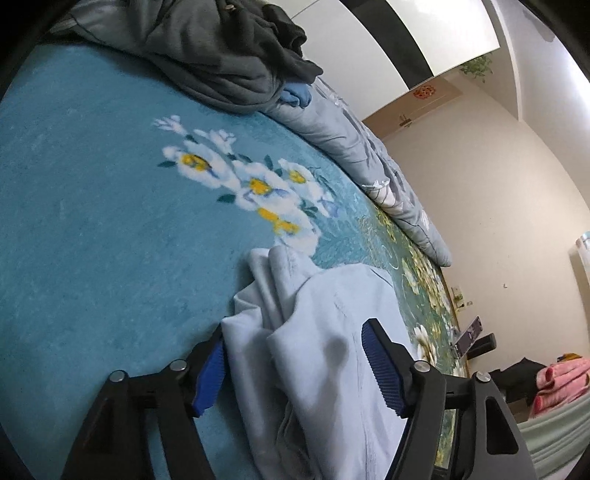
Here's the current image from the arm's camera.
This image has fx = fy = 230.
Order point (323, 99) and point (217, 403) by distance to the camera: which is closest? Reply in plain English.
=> Point (217, 403), I think.
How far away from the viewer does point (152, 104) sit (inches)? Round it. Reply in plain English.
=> 5 in or so.
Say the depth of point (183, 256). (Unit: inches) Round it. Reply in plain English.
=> I'd estimate 5 in.
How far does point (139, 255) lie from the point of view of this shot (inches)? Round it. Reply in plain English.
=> It's 4 in away.
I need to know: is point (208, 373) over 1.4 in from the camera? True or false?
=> true
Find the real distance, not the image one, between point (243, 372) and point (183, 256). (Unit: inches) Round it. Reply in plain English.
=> About 3 in apart.
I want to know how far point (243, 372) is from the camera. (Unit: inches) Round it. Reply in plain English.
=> Roughly 4 in.
